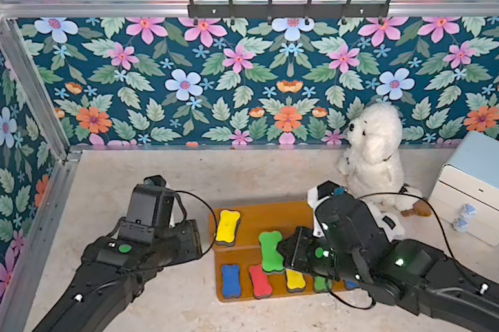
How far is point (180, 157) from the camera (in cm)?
121.9
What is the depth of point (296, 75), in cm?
110.7
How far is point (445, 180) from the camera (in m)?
1.006
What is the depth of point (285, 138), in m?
1.250
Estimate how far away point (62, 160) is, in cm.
125.3
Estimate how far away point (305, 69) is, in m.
1.094
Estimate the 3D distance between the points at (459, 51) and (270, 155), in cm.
50.2
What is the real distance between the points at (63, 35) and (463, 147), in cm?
89.3
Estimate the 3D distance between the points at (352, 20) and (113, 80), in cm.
56.3
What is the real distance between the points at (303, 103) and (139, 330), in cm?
64.4
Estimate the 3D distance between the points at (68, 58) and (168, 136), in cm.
30.2
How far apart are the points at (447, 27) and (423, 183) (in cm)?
37.1
